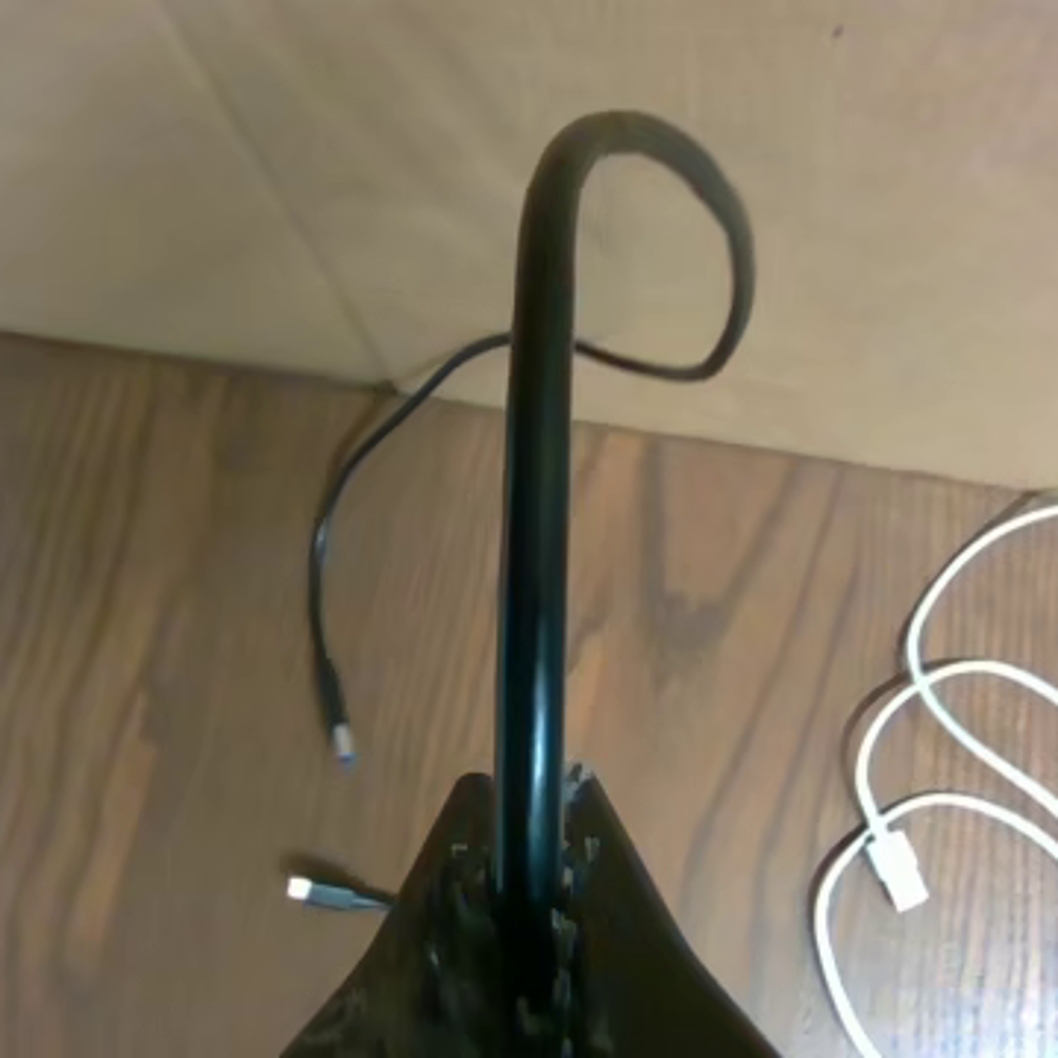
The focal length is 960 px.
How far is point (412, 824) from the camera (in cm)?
39.0
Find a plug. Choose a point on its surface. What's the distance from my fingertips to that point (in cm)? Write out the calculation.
Where the fingertips would meet: pixel (503, 875), depth ≈ 9.5 cm
Plug: pixel (889, 853), depth ≈ 36.0 cm
Forward = object depth - fingertip depth = 36.0 - 9.5 = 26.5 cm
Right of the fingertips ≈ 14.5 cm
Down from the fingertips ≈ 9.0 cm
Straight-line distance = √(forward² + right² + down²) = √(26.5² + 14.5² + 9.0²) = 31.5 cm
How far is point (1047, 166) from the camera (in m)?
0.215
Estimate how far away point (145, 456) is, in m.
0.457
